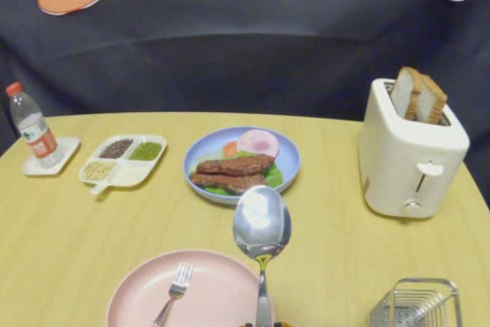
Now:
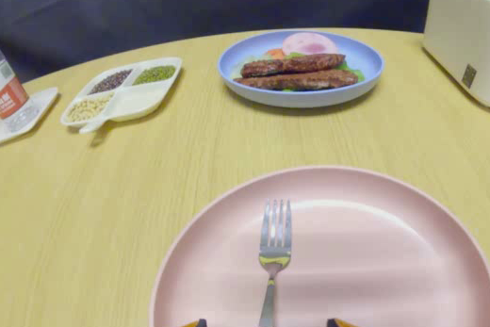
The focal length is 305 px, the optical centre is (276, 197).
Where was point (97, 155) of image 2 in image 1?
[98, 210]
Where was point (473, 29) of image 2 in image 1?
[375, 145]
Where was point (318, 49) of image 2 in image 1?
[263, 148]
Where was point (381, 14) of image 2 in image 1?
[346, 99]
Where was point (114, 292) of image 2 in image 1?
[94, 296]
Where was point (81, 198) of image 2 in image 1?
[85, 238]
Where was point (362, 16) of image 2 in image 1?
[328, 101]
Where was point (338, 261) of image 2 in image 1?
[201, 304]
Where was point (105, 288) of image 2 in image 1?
[90, 293]
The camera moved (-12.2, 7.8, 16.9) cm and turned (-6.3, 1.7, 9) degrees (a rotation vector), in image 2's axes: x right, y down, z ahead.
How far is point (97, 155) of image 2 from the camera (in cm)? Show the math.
Same point in image 1: (98, 210)
Lens distortion: too large to triangulate
Depth by eye ~ 28.8 cm
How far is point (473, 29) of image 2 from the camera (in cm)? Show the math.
Same point in image 1: (375, 145)
Lens distortion: too large to triangulate
Depth by eye ~ 25.3 cm
